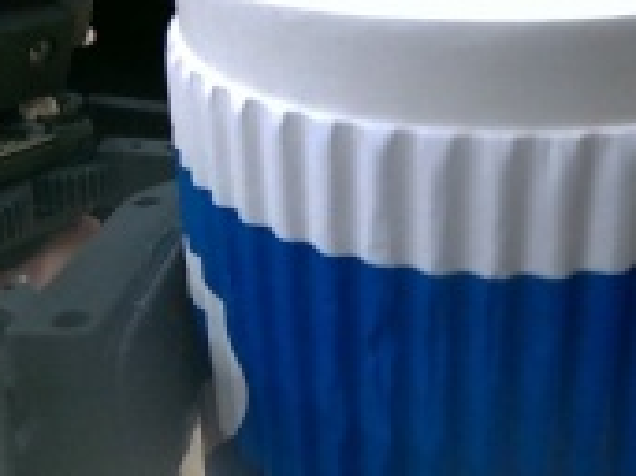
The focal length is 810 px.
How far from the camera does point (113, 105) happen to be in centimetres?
26.6

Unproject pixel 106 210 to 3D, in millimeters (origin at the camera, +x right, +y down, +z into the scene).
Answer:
(-62, -9, 249)

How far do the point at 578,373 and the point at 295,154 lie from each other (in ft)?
0.086

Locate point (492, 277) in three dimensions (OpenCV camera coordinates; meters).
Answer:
(0.012, 0.003, 0.056)

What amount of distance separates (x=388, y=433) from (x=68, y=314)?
0.029 m

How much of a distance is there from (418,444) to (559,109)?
0.092 feet

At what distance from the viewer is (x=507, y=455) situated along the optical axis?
62 millimetres

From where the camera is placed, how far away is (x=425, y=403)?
0.202 feet

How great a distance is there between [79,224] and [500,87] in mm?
212

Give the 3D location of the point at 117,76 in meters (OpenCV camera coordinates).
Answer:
(-0.294, -0.243, 1.233)

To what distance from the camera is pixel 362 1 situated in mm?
54

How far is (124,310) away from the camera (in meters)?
0.073

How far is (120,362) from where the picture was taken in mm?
70

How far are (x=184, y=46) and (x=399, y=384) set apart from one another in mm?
32

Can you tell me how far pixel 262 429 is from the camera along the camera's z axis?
7.2 centimetres

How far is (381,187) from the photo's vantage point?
56 millimetres

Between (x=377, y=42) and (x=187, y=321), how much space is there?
0.133 ft

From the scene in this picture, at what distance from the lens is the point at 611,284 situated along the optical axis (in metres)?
0.056
